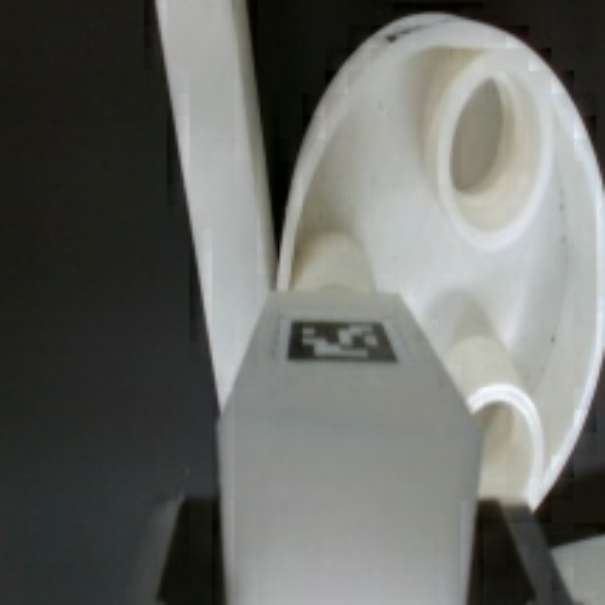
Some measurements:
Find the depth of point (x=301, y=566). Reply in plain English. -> In this image, the depth of point (x=301, y=566) is roughly 66 mm.
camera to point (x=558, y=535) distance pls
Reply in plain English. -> Point (x=558, y=535) sits 182 mm from the camera.
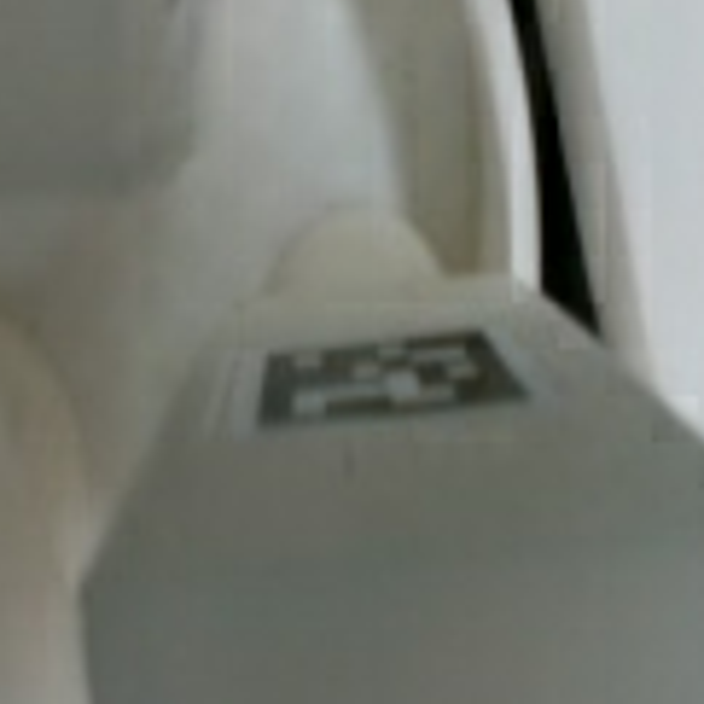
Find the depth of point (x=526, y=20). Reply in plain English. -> In this image, the depth of point (x=526, y=20) is roughly 133 mm.
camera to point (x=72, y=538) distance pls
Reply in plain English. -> Point (x=72, y=538) sits 137 mm from the camera.
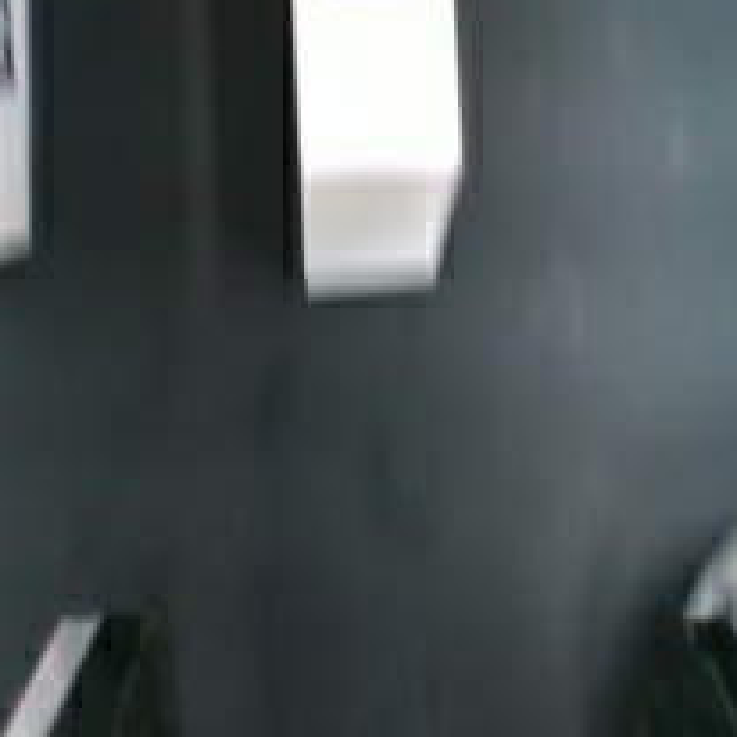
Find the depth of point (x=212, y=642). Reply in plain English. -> In this image, the depth of point (x=212, y=642) is roughly 148 mm.
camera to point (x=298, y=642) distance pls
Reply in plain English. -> Point (x=298, y=642) sits 150 mm from the camera.
